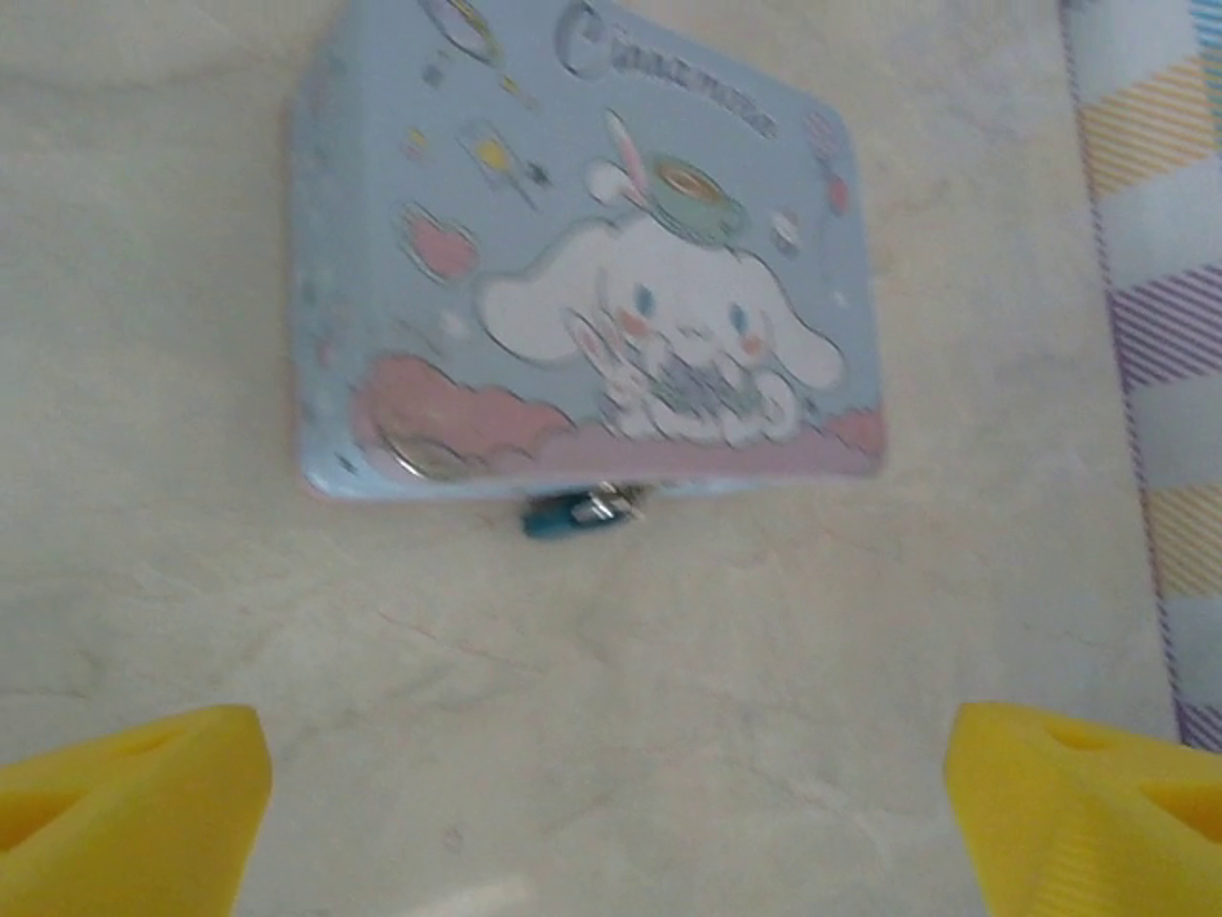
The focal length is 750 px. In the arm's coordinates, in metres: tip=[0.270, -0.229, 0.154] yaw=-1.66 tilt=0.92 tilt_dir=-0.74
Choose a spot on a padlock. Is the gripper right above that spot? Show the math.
Padlock: pixel (573, 511)
Where the gripper would land: (284, 691)
Gap right in the image ~ 0.073 m
Gap up in the image ~ 0.051 m
Image right, in the arm's axes = (cos(yaw), sin(yaw)) = (cos(-1.66), sin(-1.66)) = (-0.089, -0.996)
Image up, in the arm's axes = (-sin(yaw), cos(yaw)) = (0.996, -0.089)
Move = gap right * image right + gap up * image up = 0.073 * (-0.089, -0.996) + 0.051 * (0.996, -0.089) = (0.044, -0.077) m
New position = tip + move = (0.270, -0.229) + (0.044, -0.077) = (0.314, -0.306) m
Distance to move = sqrt(0.044**2 + (-0.077)**2) = 0.089 m
Lined up (within 0.02 m)? 0.089 >= 0.02, so no
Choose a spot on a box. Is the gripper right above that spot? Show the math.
Box: pixel (573, 268)
Where the gripper would land: (284, 691)
Gap right in the image ~ 0.036 m
Gap up in the image ~ 0.100 m
Image right, in the arm's axes = (cos(yaw), sin(yaw)) = (cos(-1.66), sin(-1.66)) = (-0.089, -0.996)
Image up, in the arm's axes = (-sin(yaw), cos(yaw)) = (0.996, -0.089)
Move = gap right * image right + gap up * image up = 0.036 * (-0.089, -0.996) + 0.100 * (0.996, -0.089) = (0.096, -0.045) m
New position = tip + move = (0.270, -0.229) + (0.096, -0.045) = (0.366, -0.274) m
Distance to move = sqrt(0.096**2 + (-0.045)**2) = 0.106 m
Lined up (within 0.02 m)? 0.106 >= 0.02, so no
